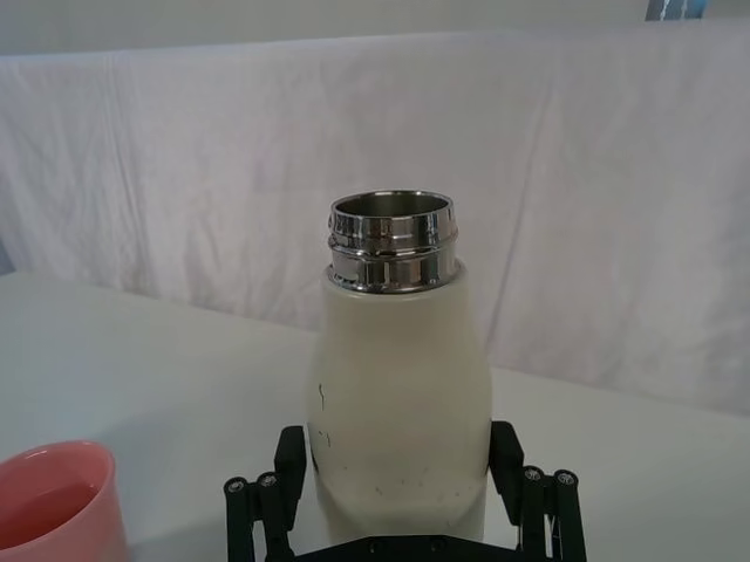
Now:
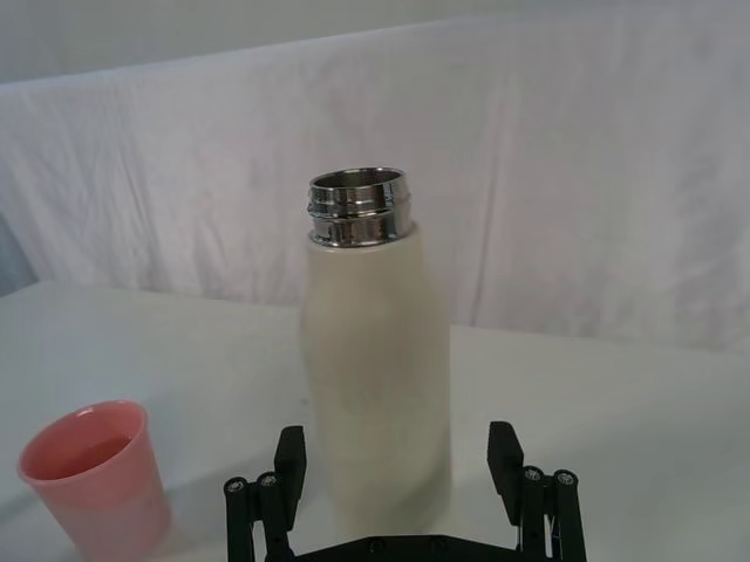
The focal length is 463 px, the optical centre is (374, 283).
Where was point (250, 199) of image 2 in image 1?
[252, 204]
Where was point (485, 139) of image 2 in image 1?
[517, 164]
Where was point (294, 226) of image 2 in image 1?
[297, 237]
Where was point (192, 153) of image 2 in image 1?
[193, 149]
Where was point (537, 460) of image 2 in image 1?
hidden
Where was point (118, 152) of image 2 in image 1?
[113, 141]
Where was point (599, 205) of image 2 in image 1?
[635, 245]
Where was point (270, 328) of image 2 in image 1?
[263, 348]
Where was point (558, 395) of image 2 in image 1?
[584, 456]
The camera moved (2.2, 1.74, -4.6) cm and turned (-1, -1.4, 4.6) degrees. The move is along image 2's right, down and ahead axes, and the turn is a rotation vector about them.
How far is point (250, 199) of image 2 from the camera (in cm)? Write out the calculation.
Match in image 1: (252, 204)
Lens distortion: small
Without the rotation = (252, 204) rotated by (1, 1.4, -4.6) degrees = (257, 206)
Parallax in x = 257 − 250 = 7 px, too small to triangulate
Depth ≈ 63.9 cm
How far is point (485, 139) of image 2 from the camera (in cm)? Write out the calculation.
Match in image 1: (517, 164)
Lens distortion: small
Without the rotation = (517, 164) rotated by (1, 1.4, -4.6) degrees = (520, 143)
Parallax in x = 520 − 485 = 35 px
Pixels from centre = 520 − 374 = 146 px
Depth = (focal length × move right − pixels from centre × move ahead) / parallax = (463 × 2.2 − 146 × (-4.6)) / 35 = (1018.6 − (-671.6)) / 35 = 1690.2 / 35 = 48.3 cm
